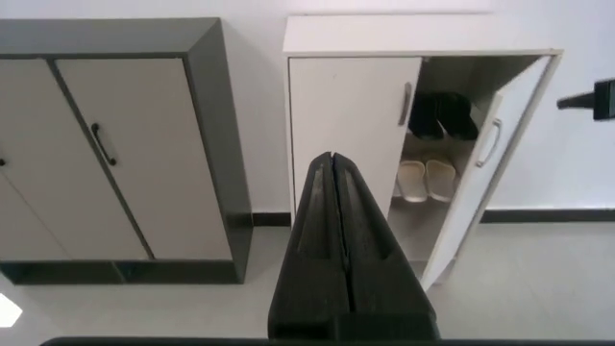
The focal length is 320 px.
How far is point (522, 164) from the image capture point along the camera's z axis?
1.216 m

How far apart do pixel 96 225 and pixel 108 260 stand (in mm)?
178

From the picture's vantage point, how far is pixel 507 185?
1281 mm

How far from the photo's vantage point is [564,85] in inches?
39.57

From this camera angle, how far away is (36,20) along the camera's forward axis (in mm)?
849

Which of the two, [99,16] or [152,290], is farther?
[152,290]

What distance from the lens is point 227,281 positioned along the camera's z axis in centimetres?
114.5

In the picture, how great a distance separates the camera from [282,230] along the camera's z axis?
1.336 meters

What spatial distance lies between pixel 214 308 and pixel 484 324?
35.71 inches

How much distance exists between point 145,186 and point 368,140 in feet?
1.922

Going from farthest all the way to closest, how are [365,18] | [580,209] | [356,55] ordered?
[580,209] > [365,18] > [356,55]

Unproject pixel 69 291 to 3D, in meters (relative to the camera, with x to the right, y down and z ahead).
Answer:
(-0.837, 0.406, 1.147)

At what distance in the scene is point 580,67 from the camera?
97.1 cm

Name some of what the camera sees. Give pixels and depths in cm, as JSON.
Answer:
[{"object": "black slippers", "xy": [444, 114], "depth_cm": 84.8}, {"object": "cabinet", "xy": [351, 106], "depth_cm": 69.8}]

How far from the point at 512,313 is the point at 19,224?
1.602 m

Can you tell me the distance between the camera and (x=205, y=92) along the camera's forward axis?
28.76 inches

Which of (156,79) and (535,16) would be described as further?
(535,16)

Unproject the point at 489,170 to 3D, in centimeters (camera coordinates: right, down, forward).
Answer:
(42.9, -1.7, 74.1)
